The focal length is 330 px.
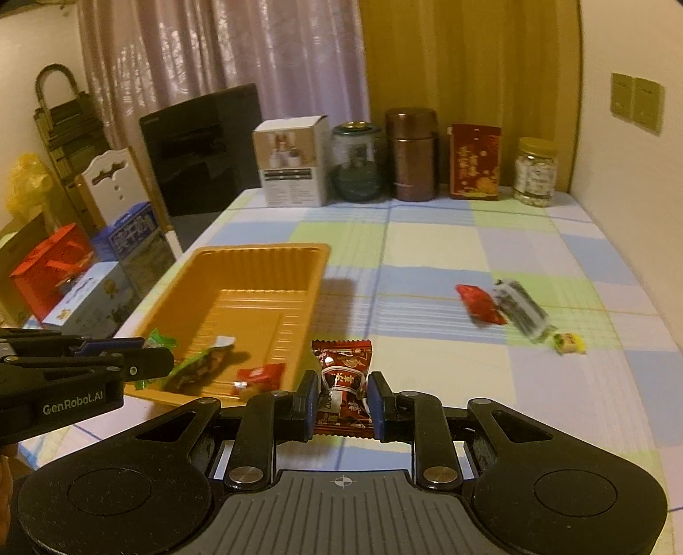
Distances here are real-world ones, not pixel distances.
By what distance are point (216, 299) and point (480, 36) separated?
28.94 inches

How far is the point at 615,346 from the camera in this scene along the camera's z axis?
0.311 m

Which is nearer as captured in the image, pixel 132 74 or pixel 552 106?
pixel 552 106

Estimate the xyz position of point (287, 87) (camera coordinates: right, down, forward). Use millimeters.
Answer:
(-260, -938, 1422)

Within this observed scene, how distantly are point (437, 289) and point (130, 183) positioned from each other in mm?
1498

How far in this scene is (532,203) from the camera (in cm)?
62.3

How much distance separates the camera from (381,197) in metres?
0.721

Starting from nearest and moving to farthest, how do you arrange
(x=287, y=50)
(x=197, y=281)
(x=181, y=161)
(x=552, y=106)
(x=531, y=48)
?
(x=197, y=281) → (x=531, y=48) → (x=552, y=106) → (x=181, y=161) → (x=287, y=50)

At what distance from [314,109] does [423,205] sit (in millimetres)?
1125

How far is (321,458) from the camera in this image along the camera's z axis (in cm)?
27.1

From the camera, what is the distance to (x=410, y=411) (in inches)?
3.59

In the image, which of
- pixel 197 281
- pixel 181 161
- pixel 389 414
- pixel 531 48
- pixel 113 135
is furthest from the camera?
pixel 113 135

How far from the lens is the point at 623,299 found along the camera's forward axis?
37.3cm

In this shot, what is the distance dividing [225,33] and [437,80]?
1.309m

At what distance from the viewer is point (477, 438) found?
0.072 metres

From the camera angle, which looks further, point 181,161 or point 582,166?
point 181,161

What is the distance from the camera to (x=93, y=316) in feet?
2.264

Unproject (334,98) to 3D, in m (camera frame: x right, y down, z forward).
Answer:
(-0.034, -0.858, 1.421)

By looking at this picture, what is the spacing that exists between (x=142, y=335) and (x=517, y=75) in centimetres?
83.7

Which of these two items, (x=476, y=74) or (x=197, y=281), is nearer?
(x=197, y=281)

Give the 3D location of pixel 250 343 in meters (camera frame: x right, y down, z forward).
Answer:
(-0.115, 0.083, 0.399)

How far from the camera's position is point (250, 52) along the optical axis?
4.412 ft

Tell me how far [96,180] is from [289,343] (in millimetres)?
1331
